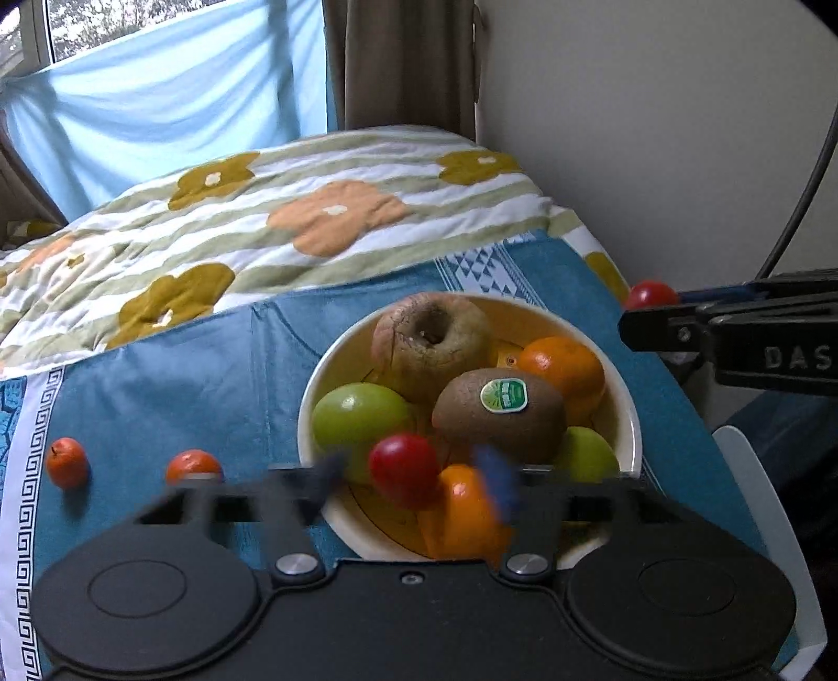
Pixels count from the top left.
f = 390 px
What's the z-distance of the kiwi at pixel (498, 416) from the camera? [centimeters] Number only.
16.7
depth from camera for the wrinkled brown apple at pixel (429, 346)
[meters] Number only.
0.211
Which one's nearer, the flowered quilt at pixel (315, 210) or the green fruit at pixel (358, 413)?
green fruit
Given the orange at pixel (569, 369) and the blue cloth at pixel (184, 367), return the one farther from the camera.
blue cloth
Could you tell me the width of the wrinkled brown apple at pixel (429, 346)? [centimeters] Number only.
6.8
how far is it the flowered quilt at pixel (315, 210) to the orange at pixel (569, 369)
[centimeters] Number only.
71.5
